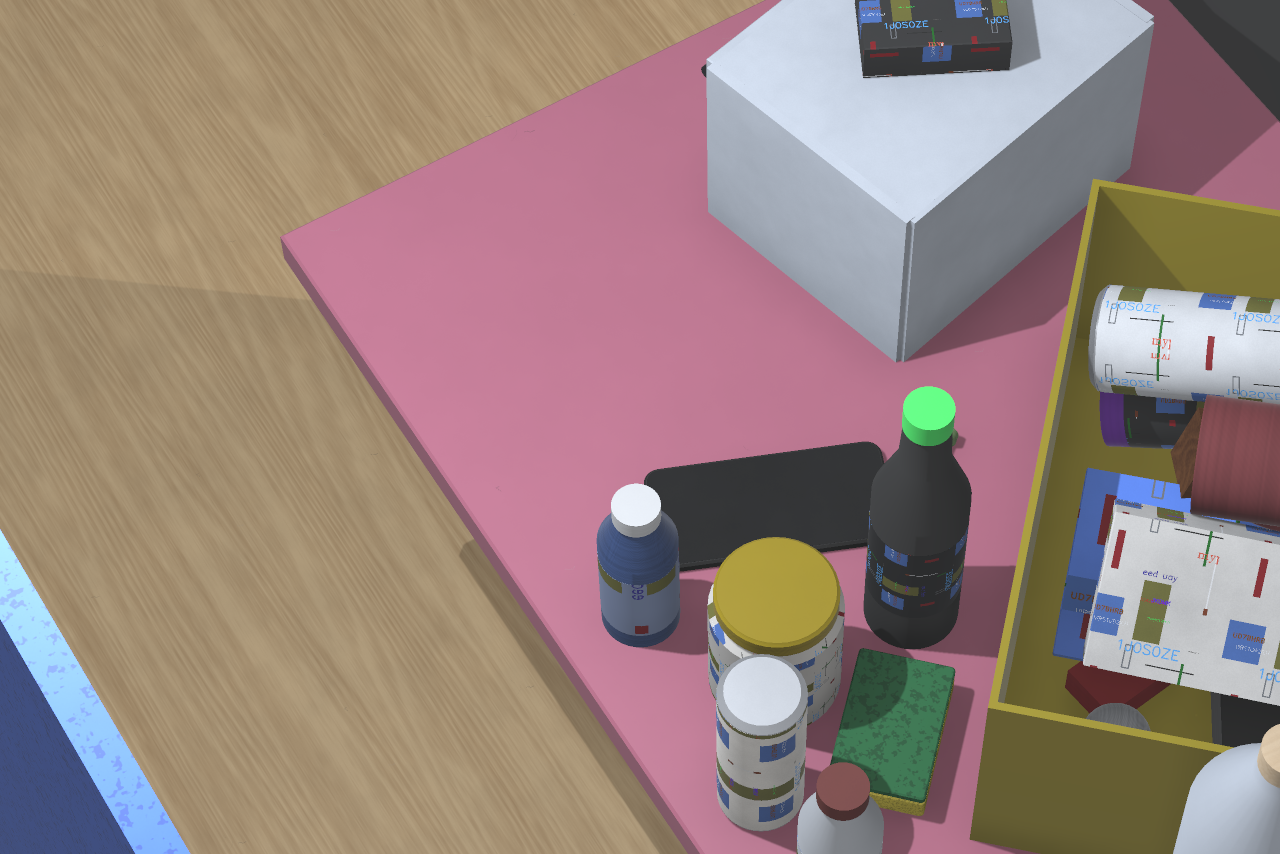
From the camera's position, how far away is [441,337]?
2206 mm

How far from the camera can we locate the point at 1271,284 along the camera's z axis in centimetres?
209.4

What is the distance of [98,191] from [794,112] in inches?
50.81

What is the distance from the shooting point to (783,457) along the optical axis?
2139mm

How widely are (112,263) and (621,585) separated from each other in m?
1.298

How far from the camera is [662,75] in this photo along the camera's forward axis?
232.3 cm

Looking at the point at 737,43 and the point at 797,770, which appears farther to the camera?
the point at 737,43

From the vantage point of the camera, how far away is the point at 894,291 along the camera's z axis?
2.125 meters

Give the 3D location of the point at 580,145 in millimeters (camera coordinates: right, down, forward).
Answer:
(-41, -195, 2291)

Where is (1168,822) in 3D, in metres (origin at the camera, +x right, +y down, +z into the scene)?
(0.307, 0.230, 1.920)

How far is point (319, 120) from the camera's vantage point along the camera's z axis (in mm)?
3274

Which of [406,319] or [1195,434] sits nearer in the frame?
[1195,434]

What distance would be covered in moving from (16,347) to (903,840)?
1.400 m

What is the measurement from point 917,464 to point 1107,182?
256mm

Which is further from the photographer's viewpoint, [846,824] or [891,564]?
[891,564]

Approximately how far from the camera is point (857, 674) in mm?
2033

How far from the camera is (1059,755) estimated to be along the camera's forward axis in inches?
74.12
